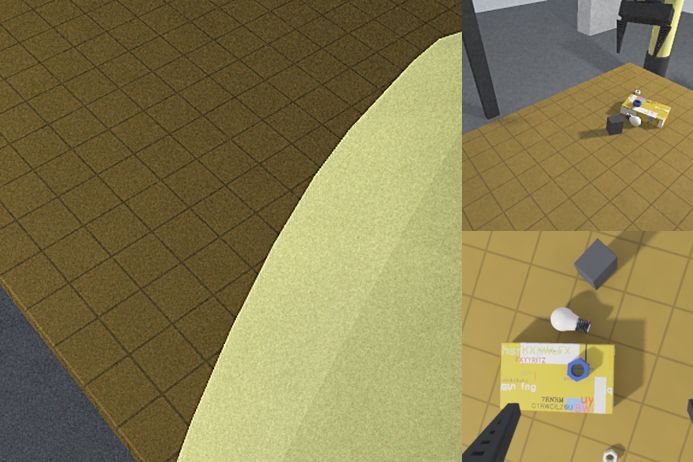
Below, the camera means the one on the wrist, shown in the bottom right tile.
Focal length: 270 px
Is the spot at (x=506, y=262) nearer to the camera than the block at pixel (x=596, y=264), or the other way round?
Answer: block at pixel (x=596, y=264)
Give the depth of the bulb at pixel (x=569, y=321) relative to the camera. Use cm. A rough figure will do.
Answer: 26
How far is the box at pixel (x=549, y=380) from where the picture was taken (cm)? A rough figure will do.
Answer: 26
